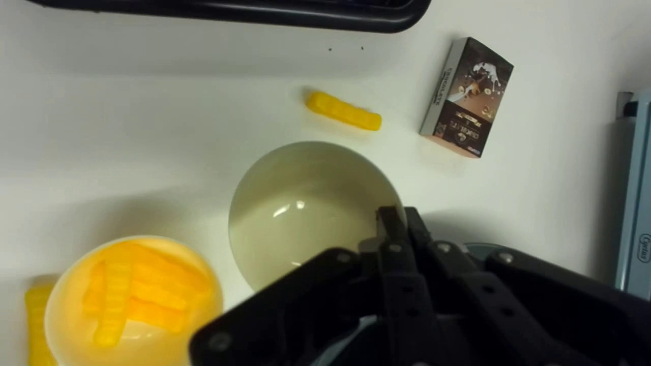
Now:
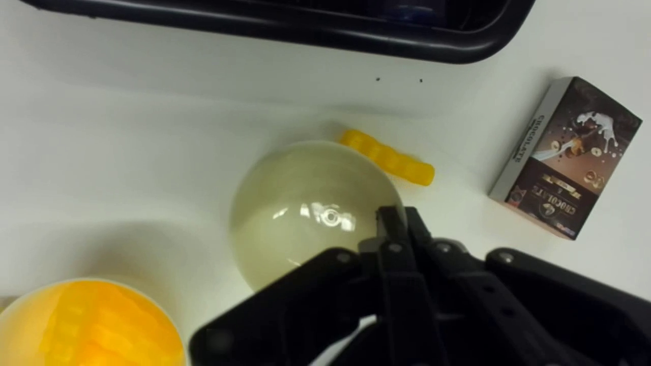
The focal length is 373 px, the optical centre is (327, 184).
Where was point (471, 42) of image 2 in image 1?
[397, 15]
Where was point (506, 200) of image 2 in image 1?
[434, 134]
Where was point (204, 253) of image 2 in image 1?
[209, 208]
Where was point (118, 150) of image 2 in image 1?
[121, 128]
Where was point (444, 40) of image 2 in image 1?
[380, 15]
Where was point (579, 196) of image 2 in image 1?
[480, 125]
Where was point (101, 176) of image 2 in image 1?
[109, 153]
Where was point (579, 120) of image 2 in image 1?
[474, 69]
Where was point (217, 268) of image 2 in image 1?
[222, 219]
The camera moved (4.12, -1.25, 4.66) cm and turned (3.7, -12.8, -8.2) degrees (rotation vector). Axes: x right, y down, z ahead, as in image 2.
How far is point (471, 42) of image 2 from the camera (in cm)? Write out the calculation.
Same point in image 1: (397, 15)
Lens distortion: small
With the camera's turn undone = (397, 15) rotated by (-3.7, 12.8, 8.2) degrees = (509, 50)
Disparity in x = 509 - 471 = 38 px
Pixels from centre = 509 - 327 = 182 px
Depth = (focal length * move right - pixels from centre * move ahead) / disparity = (373 * 4.12 - 182 * 4.66) / 38 = (1536.76 - 848.12) / 38 = 688.64 / 38 = 18.1 cm
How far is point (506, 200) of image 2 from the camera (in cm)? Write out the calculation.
Same point in image 1: (434, 134)
Lens distortion: small
With the camera's turn undone = (434, 134) rotated by (-3.7, 12.8, 8.2) degrees = (536, 178)
Disparity in x = 536 - 506 = 30 px
Pixels from centre = 536 - 327 = 209 px
Depth = (focal length * move right - pixels from centre * move ahead) / disparity = (373 * 4.12 - 209 * 4.66) / 30 = (1536.76 - 973.94) / 30 = 562.82 / 30 = 18.8 cm
